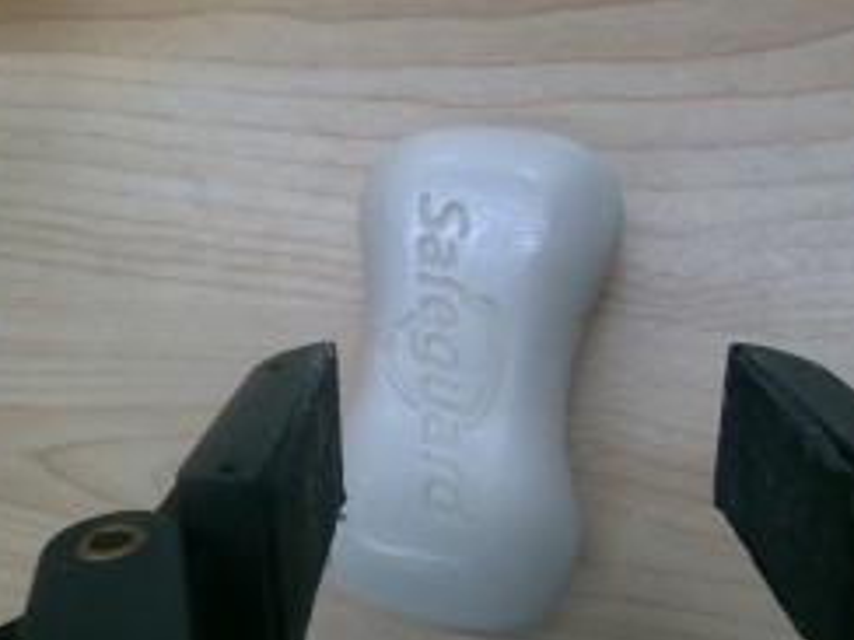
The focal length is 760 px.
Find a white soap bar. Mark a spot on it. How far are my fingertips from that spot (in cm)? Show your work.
Where the fingertips would meet: pixel (531, 404), depth ≈ 11.2 cm
White soap bar: pixel (491, 211), depth ≈ 13.7 cm
Forward = object depth - fingertip depth = 13.7 - 11.2 = 2.5 cm
Right of the fingertips ≈ -0.5 cm
Down from the fingertips ≈ -3.3 cm
Total distance = √(forward² + right² + down²) = √(2.5² + (-0.5)² + (-3.3)²) = 4.2 cm
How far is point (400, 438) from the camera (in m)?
0.13
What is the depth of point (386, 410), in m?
0.14
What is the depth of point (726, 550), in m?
0.15
